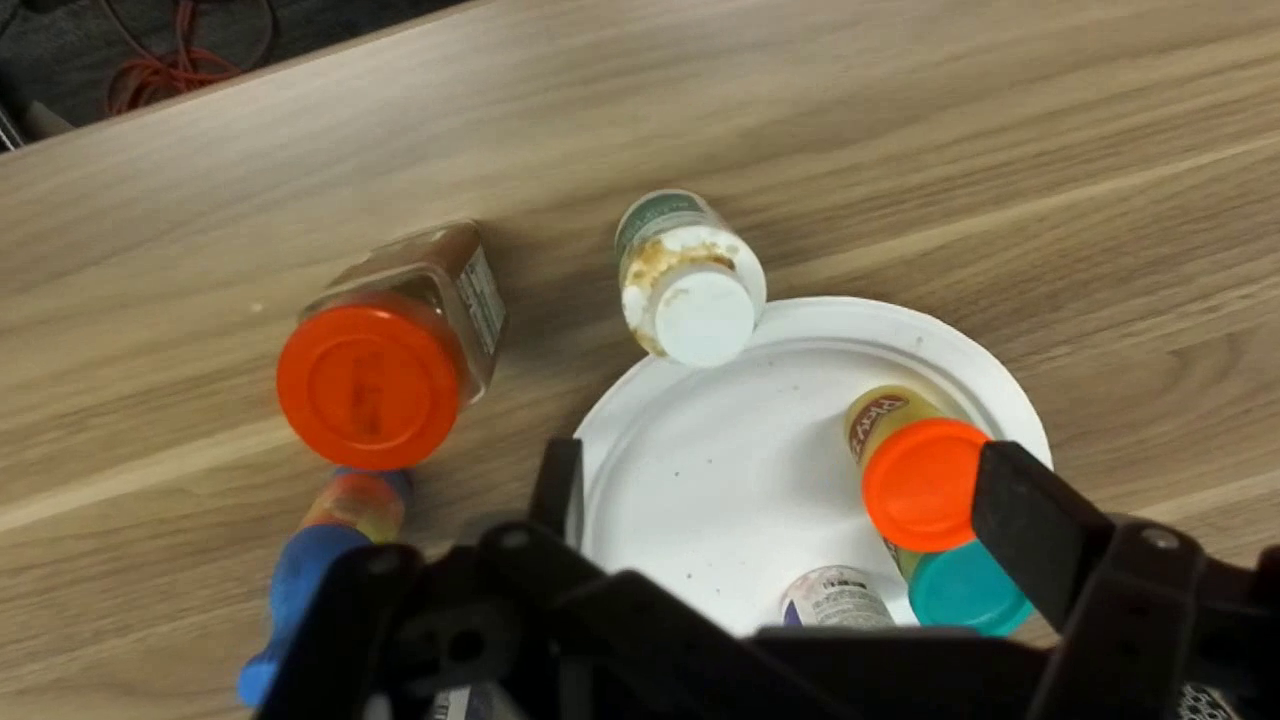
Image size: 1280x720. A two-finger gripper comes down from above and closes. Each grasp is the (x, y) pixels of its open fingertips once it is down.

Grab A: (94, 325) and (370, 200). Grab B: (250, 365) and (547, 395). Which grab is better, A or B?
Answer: B

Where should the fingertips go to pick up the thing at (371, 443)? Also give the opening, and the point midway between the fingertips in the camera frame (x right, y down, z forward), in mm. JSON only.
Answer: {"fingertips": [[289, 279], [507, 421]], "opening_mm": 70, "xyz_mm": [-67, -3, 206]}

